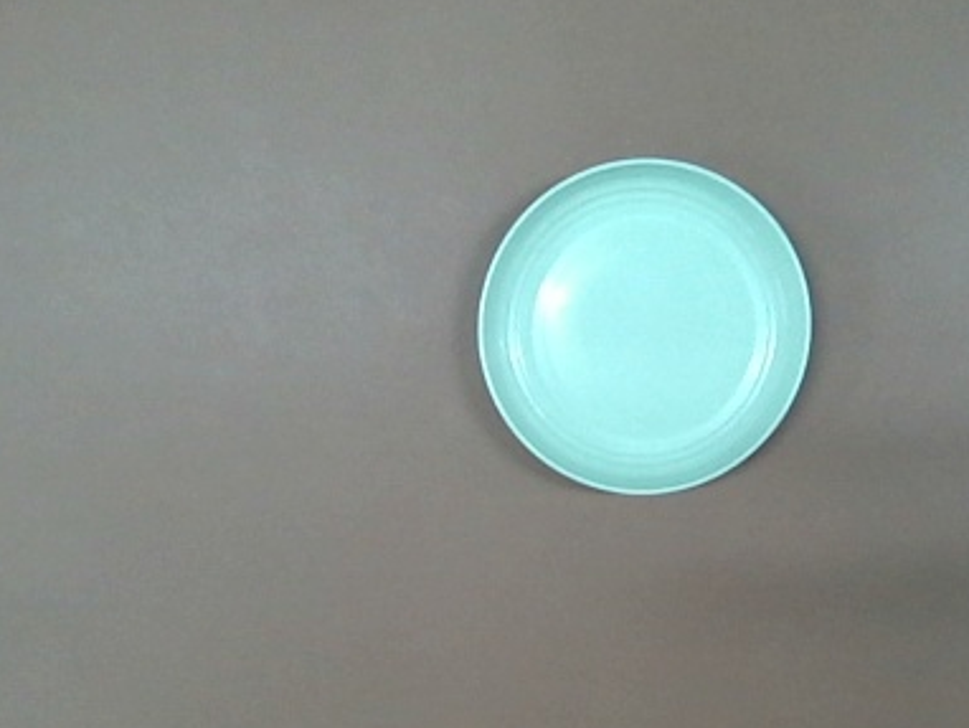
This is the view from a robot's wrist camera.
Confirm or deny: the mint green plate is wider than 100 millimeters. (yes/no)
Yes
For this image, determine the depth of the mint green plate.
611 millimeters or so.
